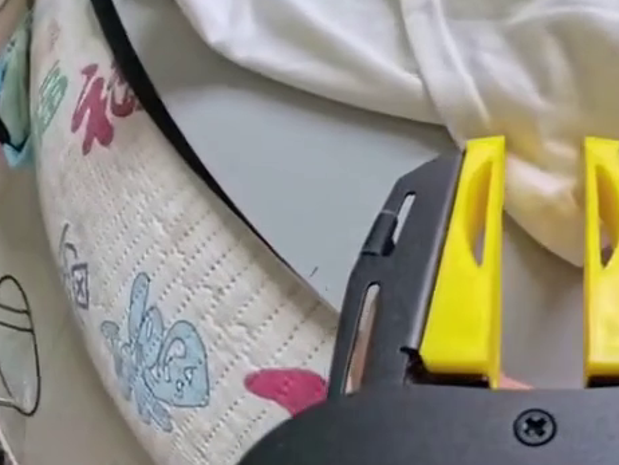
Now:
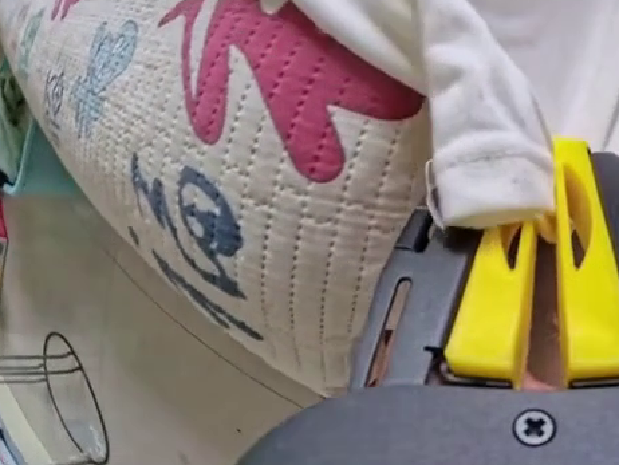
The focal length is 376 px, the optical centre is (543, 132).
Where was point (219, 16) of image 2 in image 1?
hidden
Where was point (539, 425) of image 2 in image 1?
on the gripper
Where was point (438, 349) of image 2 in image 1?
on the gripper
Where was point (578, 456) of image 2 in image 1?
on the gripper
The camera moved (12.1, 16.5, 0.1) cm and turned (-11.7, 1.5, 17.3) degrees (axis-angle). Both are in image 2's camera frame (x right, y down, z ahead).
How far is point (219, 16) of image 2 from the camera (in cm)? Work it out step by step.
Same point in image 1: hidden, so can't triangulate
Depth ≈ 14.6 cm
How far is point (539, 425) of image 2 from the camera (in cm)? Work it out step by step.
Same point in image 1: it moves with the camera, so can't triangulate
Depth ≈ 4.7 cm
